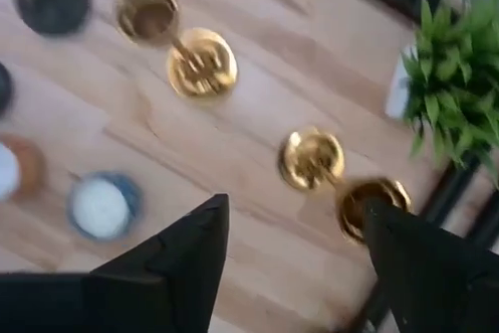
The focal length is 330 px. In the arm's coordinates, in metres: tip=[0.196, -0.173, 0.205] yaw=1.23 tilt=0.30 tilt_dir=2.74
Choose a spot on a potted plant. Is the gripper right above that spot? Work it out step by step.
Potted plant: at (492, 66)
Spot straight below the gripper: (274, 160)
Error right in the picture ≈ 0.118 m
Error up in the picture ≈ 0.063 m
Picture right, in the arm's axes = (cos(yaw), sin(yaw)) = (cos(1.23), sin(1.23)) = (0.334, 0.942)
Picture up, in the arm's axes = (-sin(yaw), cos(yaw)) = (-0.942, 0.334)
Move = error right × picture right + error up × picture up = 0.118 × (0.334, 0.942) + 0.063 × (-0.942, 0.334) = (-0.020, 0.132) m
Goal = tip + move = (0.196, -0.173) + (-0.020, 0.132) = (0.176, -0.041) m
Distance to move = √((-0.020)² + 0.132²) = 0.134 m
Lined up (within 0.02 m)? 0.134 ≥ 0.02, so no
